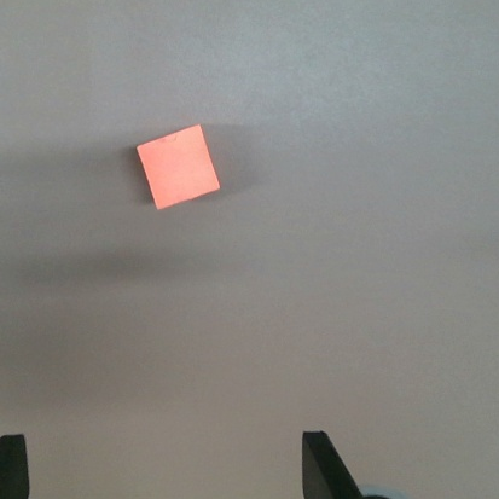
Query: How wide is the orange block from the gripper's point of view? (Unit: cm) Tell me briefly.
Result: The orange block is approximately 6.2 centimeters in width.
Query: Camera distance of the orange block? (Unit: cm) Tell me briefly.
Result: In this image, the depth of the orange block is roughly 44.0 centimeters.
